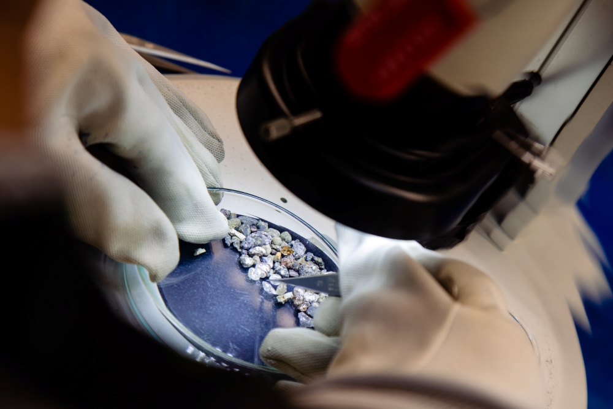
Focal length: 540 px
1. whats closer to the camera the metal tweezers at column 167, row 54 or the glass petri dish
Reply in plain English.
The closer one is the glass petri dish.
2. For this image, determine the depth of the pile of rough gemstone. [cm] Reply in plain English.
23.8 cm or so.
